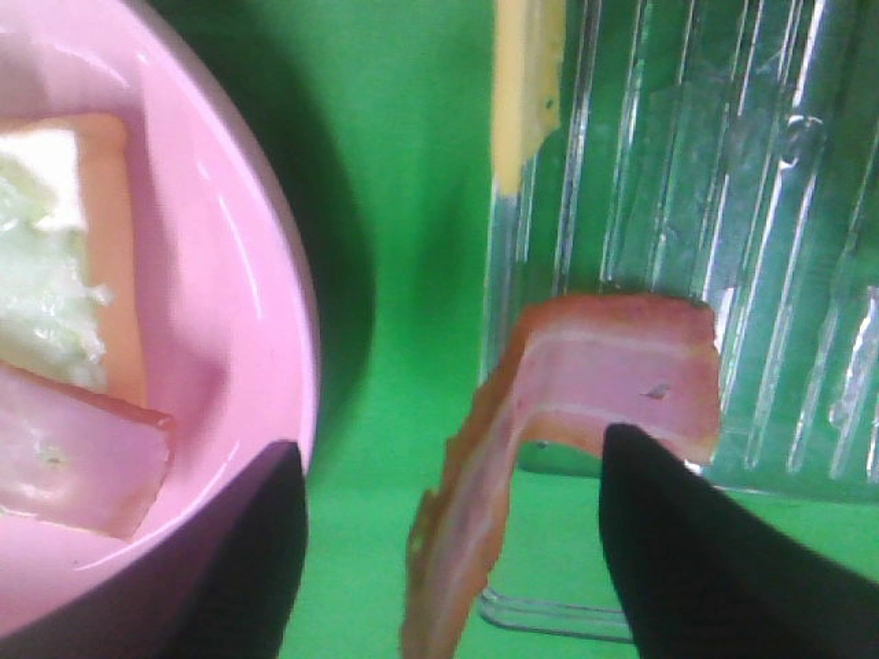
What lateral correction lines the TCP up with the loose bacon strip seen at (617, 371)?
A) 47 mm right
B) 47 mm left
A)

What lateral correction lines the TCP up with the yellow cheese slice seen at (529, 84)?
12 mm right

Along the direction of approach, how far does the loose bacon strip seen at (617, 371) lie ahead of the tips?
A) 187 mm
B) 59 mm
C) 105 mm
B)

